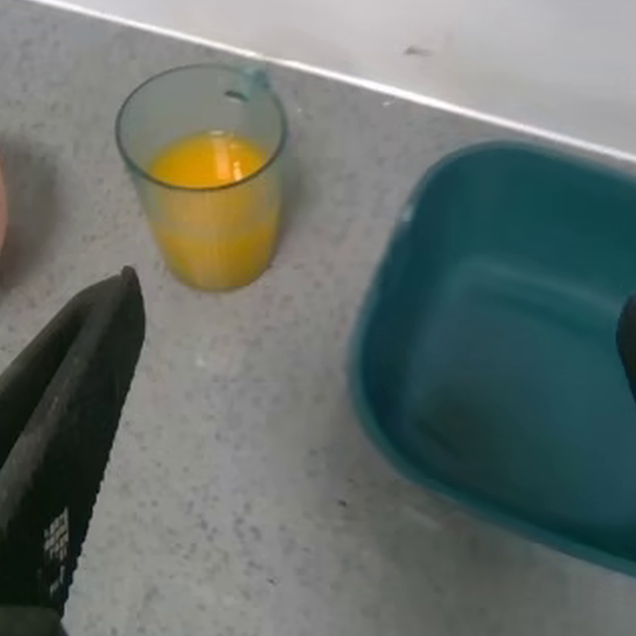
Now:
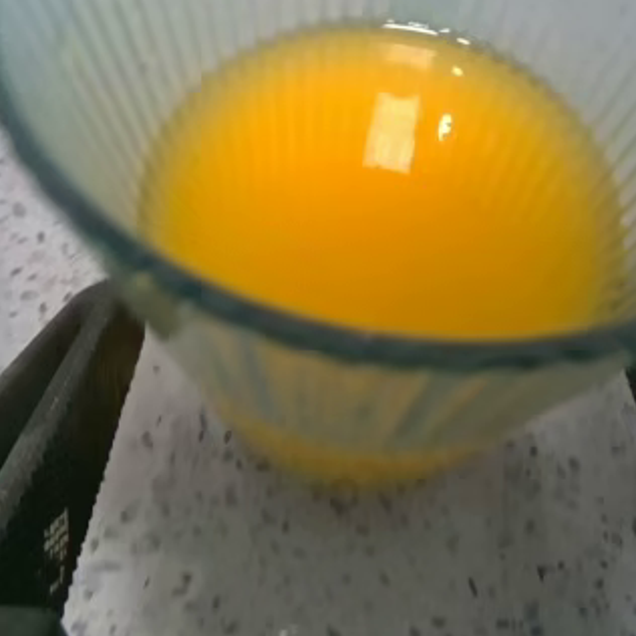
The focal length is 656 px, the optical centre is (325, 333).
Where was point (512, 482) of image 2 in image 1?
[264, 298]
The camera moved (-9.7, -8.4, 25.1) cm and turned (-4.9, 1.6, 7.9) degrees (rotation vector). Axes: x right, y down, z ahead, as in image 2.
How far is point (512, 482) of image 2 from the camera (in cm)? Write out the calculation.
Match in image 1: (264, 298)
Lens distortion: small
Corrected for the turn = (264, 298) rotated by (4.9, -1.6, -7.9) degrees = (237, 251)
Shift in x = 237 − 512 = -275 px
Pixels from centre = 237 − 325 = -88 px
Depth = (focal length × move right − pixels from centre × move ahead) ÷ shift = (656 × (-9.7) − (-88) × 25.1) ÷ (-275) = (-6363.2 − (-2208.8)) ÷ (-275) = -4154.4 ÷ (-275) = 15.1 cm
